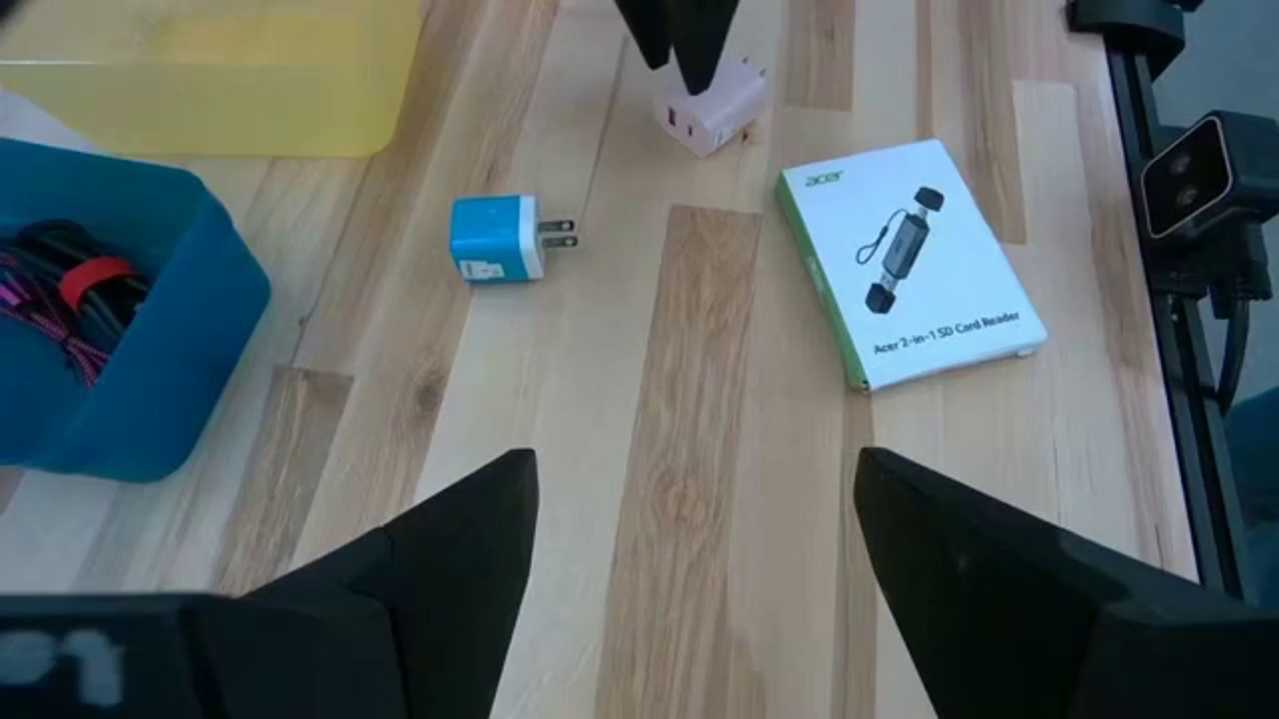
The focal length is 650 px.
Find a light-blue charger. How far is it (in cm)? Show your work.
Position in the image: (500, 236)
Edges: (450, 239), (576, 239)
Size in the image = 576 - 450 = 126 px
True size: about 5.9 cm
Depth = focal length * true size / size in the image = 650 * 5.9 / 126 = 30.4 cm
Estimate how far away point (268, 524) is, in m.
0.274
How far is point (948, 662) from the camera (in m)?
0.081
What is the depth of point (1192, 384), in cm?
29.4
